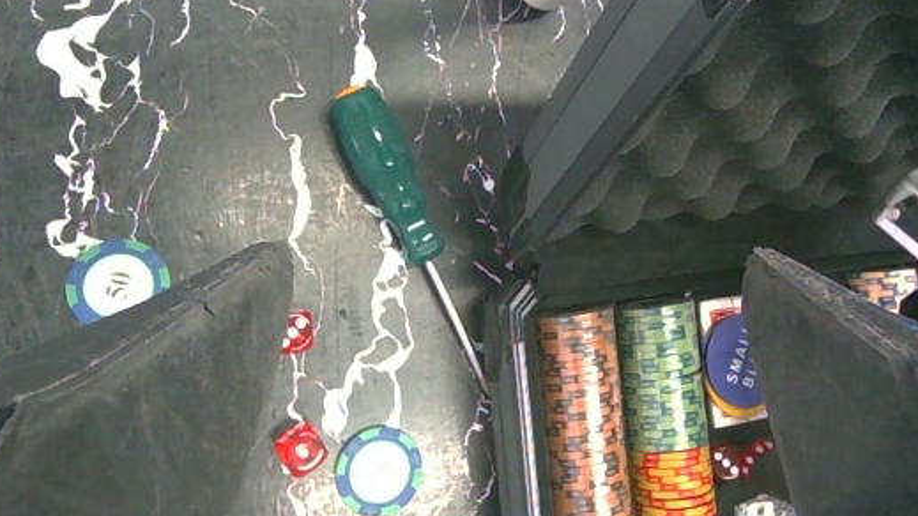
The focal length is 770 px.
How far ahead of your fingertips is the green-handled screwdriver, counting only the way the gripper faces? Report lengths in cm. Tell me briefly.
About 15.3 centimeters along the axis.
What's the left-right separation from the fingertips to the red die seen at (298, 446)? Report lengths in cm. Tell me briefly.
From here, 9.8 centimeters to the left.
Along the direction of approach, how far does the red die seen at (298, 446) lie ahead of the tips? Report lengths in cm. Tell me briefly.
Around 3.9 centimeters forward.
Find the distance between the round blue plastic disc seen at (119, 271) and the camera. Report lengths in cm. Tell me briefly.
The depth is 32.4 centimeters.
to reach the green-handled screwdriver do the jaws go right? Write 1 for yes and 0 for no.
0
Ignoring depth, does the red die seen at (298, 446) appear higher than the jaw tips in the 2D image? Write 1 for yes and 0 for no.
0.
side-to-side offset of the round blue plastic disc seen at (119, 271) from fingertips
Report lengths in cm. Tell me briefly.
Should be 17.1 centimeters to the left.
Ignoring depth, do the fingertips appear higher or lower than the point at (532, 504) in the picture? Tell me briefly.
In the picture, the fingertips appear higher than the point at (532, 504).
